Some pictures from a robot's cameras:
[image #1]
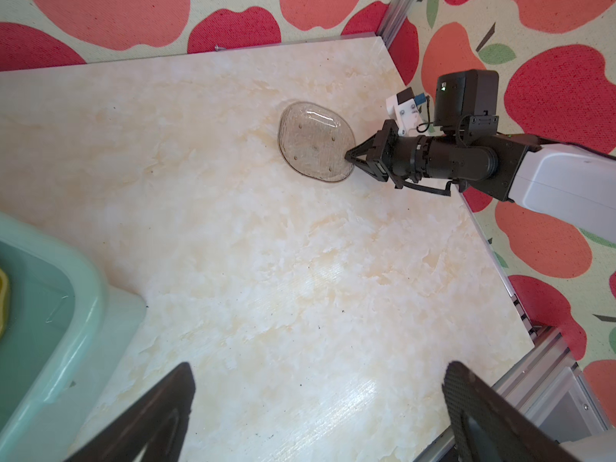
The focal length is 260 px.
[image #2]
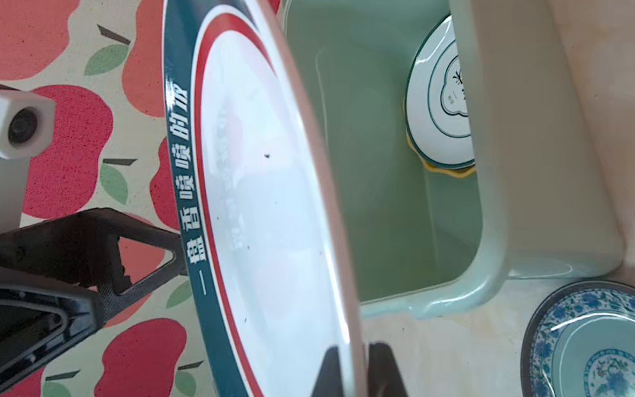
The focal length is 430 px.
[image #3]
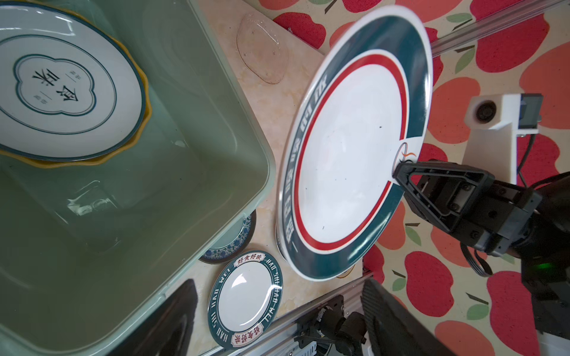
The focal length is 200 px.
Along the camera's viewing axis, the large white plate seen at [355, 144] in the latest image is 15.6 cm out.
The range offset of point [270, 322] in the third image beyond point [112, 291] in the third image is 26.6 cm.
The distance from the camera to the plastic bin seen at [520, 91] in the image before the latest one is 28.1 cm.
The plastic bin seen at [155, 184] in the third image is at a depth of 33.8 cm.
